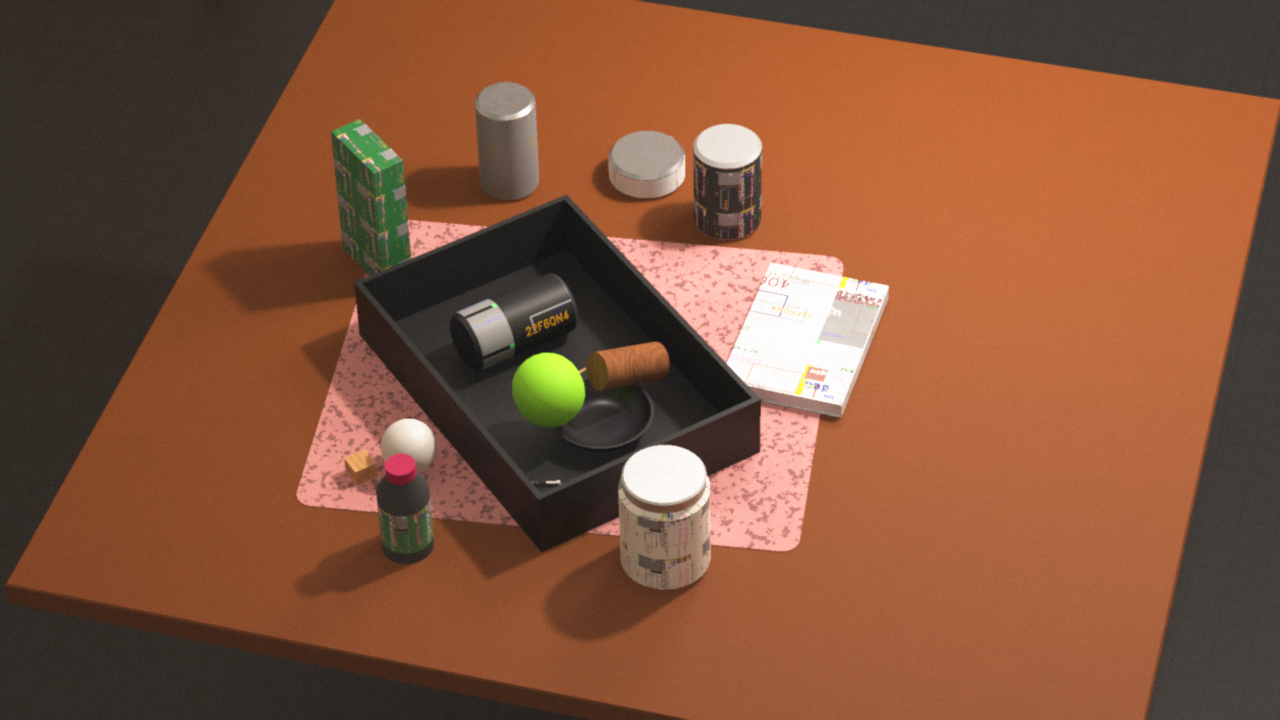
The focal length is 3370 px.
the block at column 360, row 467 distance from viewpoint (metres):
3.4
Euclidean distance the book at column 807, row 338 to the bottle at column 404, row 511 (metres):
0.5
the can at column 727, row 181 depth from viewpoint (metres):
3.6
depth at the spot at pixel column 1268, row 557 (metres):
4.2
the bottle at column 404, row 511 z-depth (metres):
3.3
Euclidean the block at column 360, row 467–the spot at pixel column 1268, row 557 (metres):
1.3
